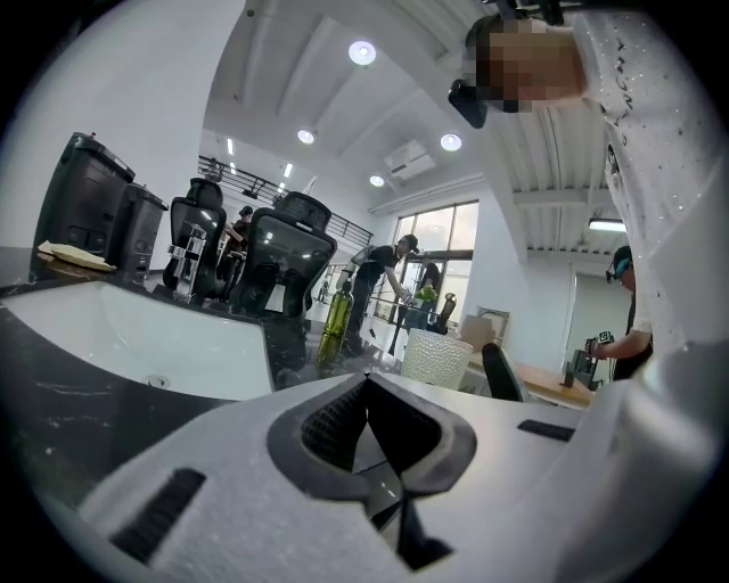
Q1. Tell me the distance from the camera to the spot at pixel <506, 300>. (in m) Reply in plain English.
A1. Close to 3.04 metres.

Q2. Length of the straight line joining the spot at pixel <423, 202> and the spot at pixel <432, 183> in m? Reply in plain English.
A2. Around 0.70 metres.

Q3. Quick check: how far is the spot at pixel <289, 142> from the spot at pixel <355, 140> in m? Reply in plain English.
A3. approx 1.98 metres

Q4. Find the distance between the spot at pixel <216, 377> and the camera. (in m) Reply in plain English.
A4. It's about 0.16 metres away.

